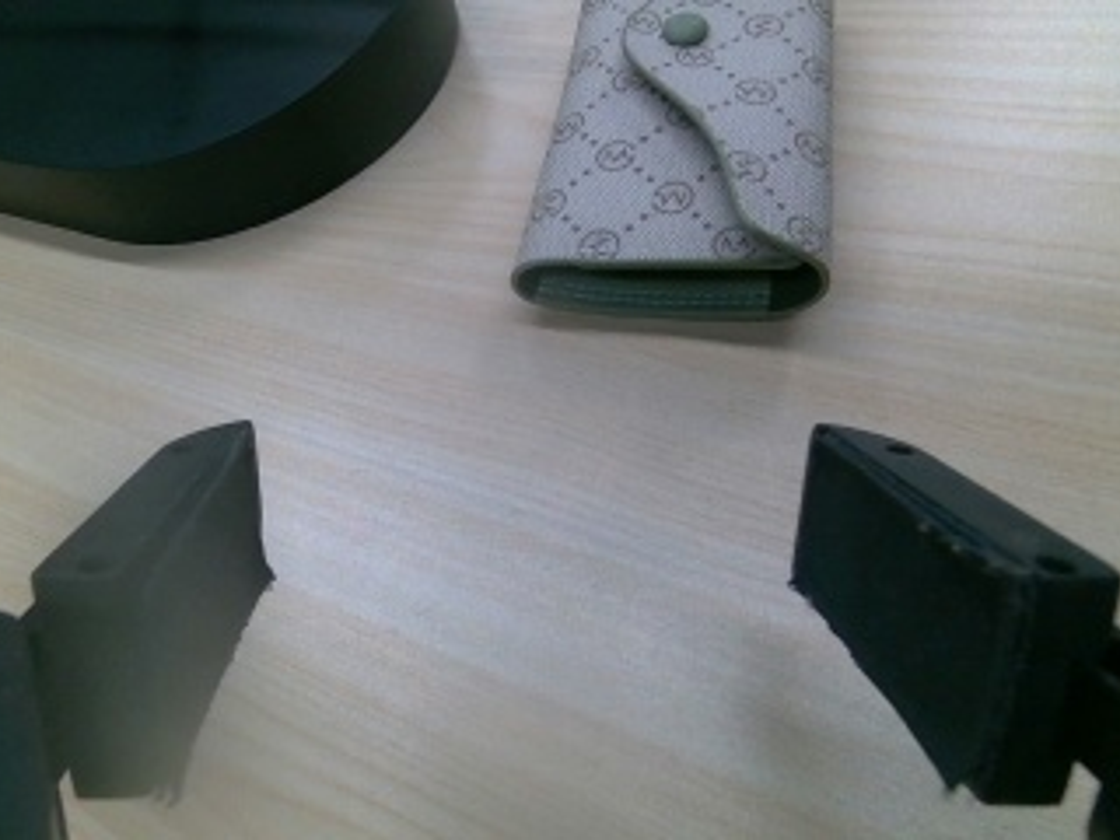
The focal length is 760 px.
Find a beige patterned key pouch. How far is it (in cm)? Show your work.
Pixel: (691, 148)
Opposite edges: (544, 159), (831, 159)
Apparent size = 831 - 544 = 287 px
Real size ≈ 6.1 cm
Depth = focal length × real size / apparent size = 760 × 6.1 / 287 = 16.2 cm
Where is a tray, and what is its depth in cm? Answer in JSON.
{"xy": [159, 201], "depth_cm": 20.6}
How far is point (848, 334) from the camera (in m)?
0.157
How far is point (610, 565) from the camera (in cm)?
14.5
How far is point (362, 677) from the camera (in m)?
0.144
